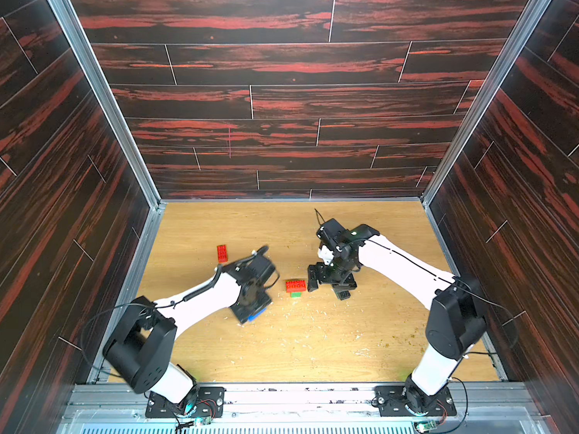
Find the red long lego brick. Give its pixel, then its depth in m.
(294, 285), 0.906 m
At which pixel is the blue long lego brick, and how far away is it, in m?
(251, 317), 0.851 m
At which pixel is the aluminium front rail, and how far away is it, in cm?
(310, 400), 76.7 cm
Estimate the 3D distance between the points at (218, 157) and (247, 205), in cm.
24.0
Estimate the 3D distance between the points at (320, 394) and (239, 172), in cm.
81.0
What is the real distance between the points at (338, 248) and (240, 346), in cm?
44.6
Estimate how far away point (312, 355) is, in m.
0.835
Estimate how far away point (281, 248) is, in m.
1.075
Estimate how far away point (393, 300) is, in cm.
93.9
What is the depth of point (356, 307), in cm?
92.6
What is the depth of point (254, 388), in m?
0.783
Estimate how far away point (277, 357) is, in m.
0.833
